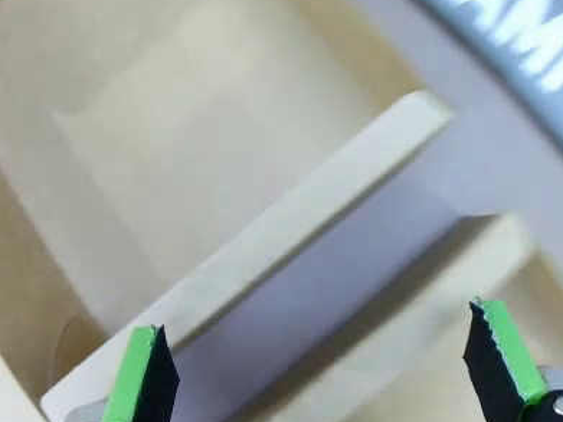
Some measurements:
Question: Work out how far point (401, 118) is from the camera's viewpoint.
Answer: About 16.5 centimeters from the camera.

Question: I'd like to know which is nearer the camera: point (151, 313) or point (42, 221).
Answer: Point (151, 313), I think.

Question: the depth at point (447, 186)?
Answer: Close to 24.6 centimeters.

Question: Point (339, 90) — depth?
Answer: I'd estimate 25.6 centimeters.

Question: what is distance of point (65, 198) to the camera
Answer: Close to 27.3 centimeters.

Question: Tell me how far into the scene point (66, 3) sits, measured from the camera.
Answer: The camera is 27.7 centimeters from point (66, 3).

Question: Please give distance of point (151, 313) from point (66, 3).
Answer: Approximately 21.0 centimeters.

